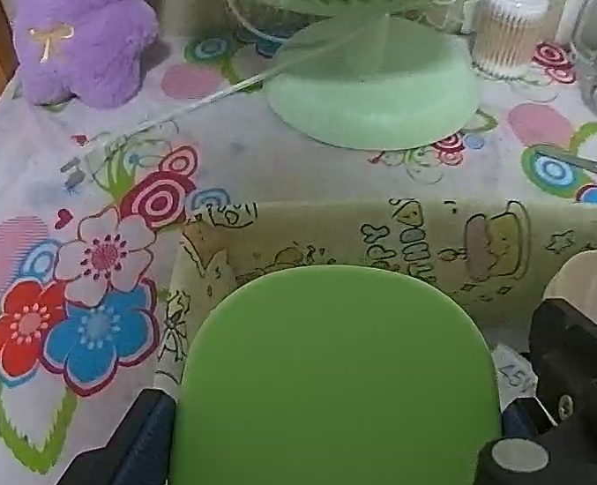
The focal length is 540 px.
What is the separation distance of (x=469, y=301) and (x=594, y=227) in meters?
0.071

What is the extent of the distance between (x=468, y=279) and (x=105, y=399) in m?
0.198

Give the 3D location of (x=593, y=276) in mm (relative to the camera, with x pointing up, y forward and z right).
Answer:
(-8, 120, 73)

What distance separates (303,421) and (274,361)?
0.048ft

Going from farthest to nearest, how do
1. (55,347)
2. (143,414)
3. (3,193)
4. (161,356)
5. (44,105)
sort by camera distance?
(44,105) → (3,193) → (55,347) → (161,356) → (143,414)

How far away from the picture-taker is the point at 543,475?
0.194ft

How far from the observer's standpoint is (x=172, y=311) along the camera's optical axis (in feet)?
0.617

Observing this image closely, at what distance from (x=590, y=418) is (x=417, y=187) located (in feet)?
0.962

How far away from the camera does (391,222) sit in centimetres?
21.8

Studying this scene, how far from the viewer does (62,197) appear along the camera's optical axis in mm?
367

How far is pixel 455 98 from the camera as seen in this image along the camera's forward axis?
394mm

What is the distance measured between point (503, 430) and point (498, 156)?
304 millimetres

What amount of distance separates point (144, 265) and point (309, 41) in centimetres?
23.1

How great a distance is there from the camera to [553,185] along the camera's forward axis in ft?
1.157

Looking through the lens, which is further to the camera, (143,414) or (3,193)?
(3,193)

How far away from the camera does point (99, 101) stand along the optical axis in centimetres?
42.4

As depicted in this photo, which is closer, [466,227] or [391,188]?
[466,227]

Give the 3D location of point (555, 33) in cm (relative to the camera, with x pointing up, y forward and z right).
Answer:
(21.4, 47.3, 25.5)

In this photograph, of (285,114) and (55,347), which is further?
(285,114)

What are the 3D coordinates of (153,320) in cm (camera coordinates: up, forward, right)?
(-4.4, 30.2, -8.3)

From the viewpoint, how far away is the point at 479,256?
0.229 m

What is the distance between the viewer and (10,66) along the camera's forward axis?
1.578 ft

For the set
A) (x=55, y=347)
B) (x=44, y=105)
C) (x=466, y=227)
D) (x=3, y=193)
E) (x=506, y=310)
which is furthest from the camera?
(x=44, y=105)
